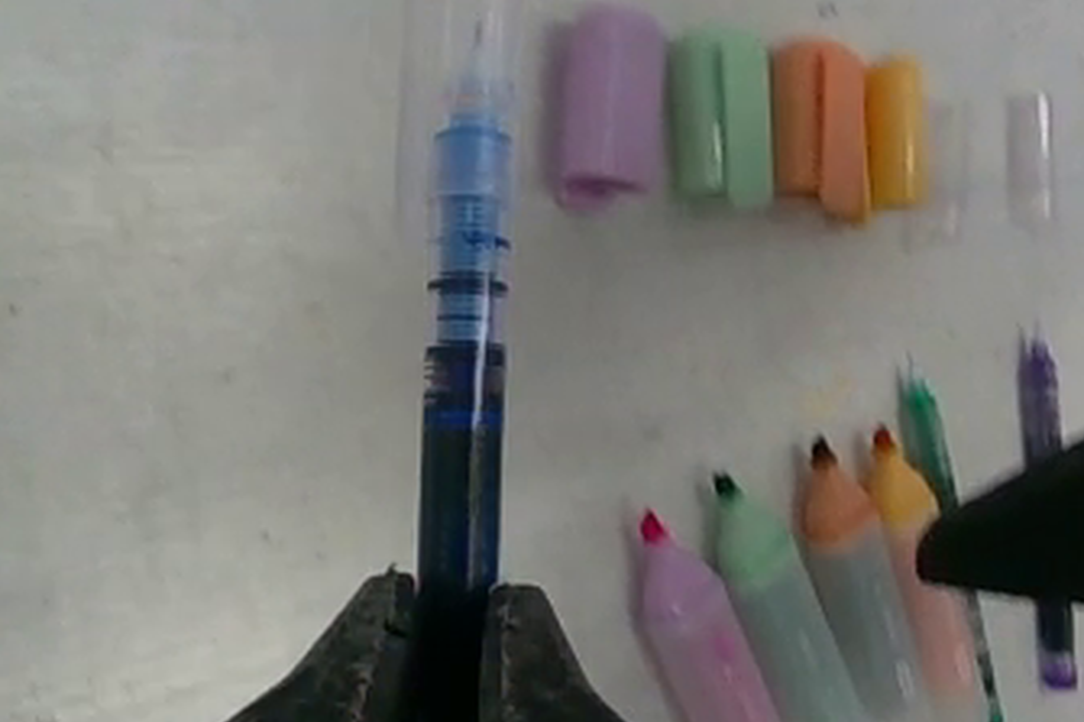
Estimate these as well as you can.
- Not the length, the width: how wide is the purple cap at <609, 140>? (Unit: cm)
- approx. 2.4 centimeters
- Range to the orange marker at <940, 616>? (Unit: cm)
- approx. 36.8 centimeters
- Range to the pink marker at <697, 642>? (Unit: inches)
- approx. 12.5 inches
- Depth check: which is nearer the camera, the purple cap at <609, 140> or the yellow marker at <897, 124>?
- the purple cap
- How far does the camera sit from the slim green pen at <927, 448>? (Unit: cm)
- approx. 37.2 centimeters
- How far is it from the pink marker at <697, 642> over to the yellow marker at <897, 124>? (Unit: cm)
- approx. 14.8 centimeters
